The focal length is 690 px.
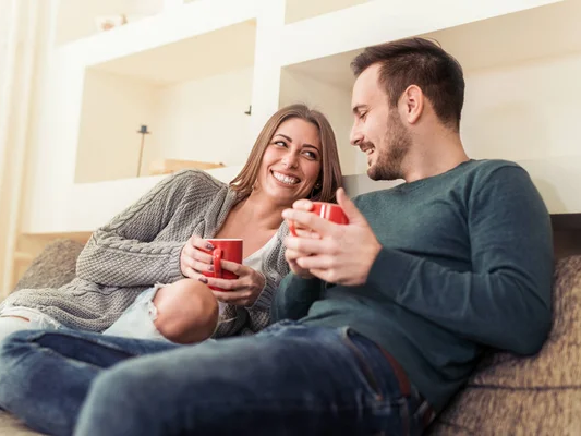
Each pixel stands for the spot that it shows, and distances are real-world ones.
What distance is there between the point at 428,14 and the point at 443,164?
0.61 m

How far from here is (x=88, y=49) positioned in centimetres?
321

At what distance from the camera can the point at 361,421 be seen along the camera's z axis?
3.28 feet

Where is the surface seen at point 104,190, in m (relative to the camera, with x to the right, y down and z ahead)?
(-0.81, -0.12, 2.98)

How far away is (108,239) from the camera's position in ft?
6.44

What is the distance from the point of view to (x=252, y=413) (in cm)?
90

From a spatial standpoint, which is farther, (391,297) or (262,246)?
(262,246)

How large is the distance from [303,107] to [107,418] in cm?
147

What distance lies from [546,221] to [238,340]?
623mm

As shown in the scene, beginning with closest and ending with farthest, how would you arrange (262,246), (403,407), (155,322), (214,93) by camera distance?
(403,407) → (155,322) → (262,246) → (214,93)

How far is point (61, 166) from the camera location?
326 centimetres

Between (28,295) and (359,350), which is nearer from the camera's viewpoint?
(359,350)

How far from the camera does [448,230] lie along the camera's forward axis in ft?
4.39

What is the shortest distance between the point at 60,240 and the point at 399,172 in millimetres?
1717

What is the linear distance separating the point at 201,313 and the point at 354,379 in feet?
2.01

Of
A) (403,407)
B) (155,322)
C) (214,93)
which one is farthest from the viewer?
(214,93)

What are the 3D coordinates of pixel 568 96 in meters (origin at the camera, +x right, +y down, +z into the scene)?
(0.80, -0.35, 1.96)

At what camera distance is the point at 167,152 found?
333 cm

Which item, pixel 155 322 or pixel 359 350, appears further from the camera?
pixel 155 322

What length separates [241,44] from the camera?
2.78 metres

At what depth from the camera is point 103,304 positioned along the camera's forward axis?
1.89 m

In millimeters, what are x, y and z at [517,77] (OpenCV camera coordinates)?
(690, -426, 2081)

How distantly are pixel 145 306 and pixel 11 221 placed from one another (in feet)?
6.58
